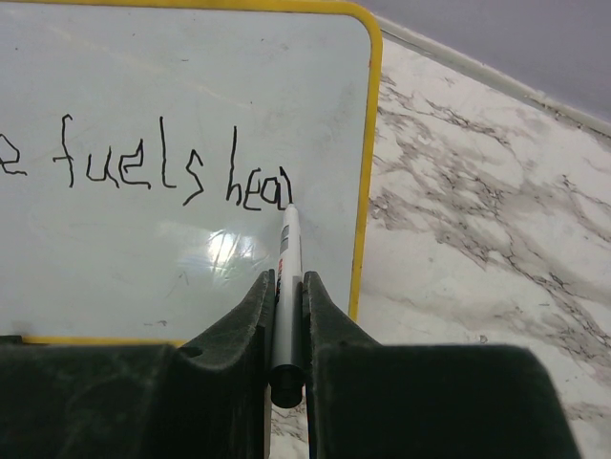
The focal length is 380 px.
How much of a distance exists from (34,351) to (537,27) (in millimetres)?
528

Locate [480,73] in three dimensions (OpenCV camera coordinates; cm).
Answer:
(21.2, -19.6, 45.8)

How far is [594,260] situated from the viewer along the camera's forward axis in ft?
1.07

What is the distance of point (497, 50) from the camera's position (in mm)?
454

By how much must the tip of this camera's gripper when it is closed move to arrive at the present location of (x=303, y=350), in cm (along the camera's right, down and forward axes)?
(0.4, 1.2, -4.9)

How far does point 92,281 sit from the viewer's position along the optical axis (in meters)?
0.24

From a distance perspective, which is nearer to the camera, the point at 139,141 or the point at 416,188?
the point at 139,141

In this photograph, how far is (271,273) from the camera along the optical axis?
14.5cm

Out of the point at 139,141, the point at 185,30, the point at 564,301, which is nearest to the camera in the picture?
the point at 185,30

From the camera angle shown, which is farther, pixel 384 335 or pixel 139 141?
pixel 384 335

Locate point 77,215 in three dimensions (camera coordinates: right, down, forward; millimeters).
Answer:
(-137, -10, 221)

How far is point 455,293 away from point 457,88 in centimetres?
26.0

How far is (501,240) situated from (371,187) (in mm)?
126

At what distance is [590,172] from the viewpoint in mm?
378

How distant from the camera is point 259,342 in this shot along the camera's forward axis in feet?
0.28

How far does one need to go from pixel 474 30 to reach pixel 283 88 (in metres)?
0.38

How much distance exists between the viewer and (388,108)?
0.42m

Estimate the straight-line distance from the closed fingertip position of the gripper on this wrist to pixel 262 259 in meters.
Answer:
0.09

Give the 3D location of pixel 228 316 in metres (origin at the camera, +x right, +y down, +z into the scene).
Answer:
(-0.021, 0.022, 0.098)

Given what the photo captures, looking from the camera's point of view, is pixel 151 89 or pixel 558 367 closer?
pixel 151 89

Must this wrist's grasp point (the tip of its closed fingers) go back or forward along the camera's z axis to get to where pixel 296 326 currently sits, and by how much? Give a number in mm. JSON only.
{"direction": "back", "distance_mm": 37}

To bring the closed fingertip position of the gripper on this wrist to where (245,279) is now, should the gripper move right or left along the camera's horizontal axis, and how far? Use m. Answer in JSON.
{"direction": "left", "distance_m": 0.034}

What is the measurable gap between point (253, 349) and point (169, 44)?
172 millimetres

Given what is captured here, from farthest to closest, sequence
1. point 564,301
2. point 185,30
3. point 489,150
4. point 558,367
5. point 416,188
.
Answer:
point 489,150 → point 416,188 → point 564,301 → point 558,367 → point 185,30

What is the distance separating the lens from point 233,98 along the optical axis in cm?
19.6

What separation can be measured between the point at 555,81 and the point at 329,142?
38.7cm

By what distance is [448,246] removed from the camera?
32.9cm
